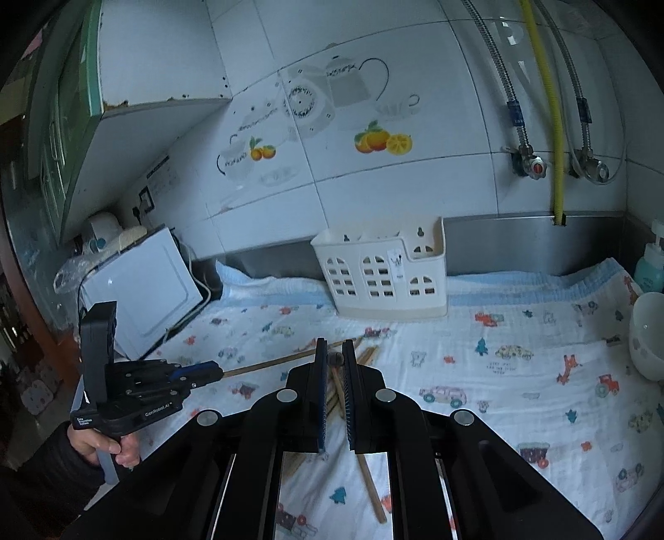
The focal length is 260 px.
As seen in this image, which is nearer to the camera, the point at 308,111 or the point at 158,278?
the point at 308,111

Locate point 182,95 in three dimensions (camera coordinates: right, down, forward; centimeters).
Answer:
(-26.4, -33.2, 30.5)

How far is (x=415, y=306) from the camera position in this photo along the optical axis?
36.5 centimetres

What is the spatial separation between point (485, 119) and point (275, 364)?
0.522 metres

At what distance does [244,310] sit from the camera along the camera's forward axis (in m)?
0.570

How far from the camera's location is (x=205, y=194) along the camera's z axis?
1.907 ft

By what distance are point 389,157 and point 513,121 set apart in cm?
22.7

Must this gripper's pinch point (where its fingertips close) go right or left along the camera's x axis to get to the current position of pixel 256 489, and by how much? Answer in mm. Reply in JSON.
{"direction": "left", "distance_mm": 18}

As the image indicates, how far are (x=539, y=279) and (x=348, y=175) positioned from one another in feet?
1.311

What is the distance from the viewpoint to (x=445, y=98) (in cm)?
30.0

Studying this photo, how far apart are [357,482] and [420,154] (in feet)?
1.514

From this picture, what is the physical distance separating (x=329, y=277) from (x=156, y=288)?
48.0 cm

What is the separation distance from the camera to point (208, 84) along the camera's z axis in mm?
351

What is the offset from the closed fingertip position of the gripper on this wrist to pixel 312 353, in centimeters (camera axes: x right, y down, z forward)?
(-2.9, 7.1, 25.1)

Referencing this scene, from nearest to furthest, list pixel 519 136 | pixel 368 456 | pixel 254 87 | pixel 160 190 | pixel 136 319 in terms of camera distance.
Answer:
pixel 368 456, pixel 519 136, pixel 254 87, pixel 136 319, pixel 160 190

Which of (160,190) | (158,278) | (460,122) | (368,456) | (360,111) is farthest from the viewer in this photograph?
(160,190)

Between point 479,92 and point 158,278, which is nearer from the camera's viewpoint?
point 479,92

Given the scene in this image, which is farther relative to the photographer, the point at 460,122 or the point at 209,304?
the point at 209,304

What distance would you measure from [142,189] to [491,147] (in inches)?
39.09

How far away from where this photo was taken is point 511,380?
0.737 feet

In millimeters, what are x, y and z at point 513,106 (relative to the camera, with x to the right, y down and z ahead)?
(270, -260, 236)

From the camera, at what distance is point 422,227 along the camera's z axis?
355 millimetres

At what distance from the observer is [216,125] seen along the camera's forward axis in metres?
0.465

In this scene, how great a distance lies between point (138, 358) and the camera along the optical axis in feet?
1.626

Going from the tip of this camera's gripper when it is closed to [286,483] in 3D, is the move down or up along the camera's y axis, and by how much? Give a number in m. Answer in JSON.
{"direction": "down", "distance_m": 0.173}

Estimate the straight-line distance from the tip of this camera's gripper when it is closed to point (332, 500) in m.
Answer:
0.178

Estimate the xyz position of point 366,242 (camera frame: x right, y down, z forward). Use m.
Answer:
(0.047, -0.053, 0.336)
